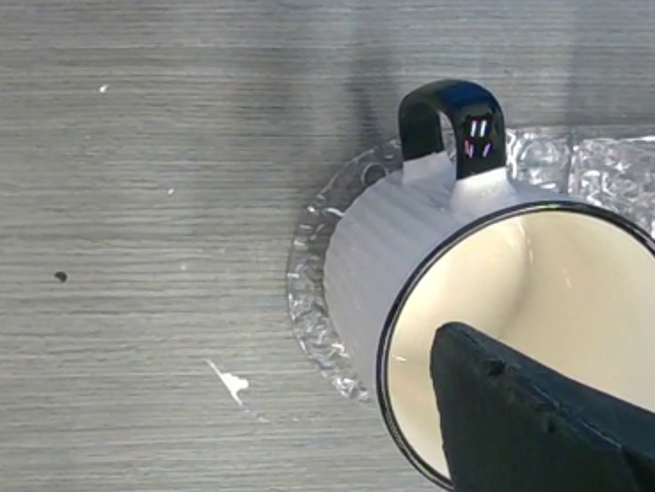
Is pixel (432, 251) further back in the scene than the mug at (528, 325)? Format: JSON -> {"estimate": false}
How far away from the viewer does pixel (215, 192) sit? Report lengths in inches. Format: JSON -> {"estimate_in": 11.5}
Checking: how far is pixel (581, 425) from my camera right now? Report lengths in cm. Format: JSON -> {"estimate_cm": 9.5}
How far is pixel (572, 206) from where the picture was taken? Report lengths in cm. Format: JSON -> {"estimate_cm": 21.0}
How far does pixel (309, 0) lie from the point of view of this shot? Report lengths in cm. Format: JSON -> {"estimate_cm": 28.1}
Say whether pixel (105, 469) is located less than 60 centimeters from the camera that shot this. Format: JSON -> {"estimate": true}
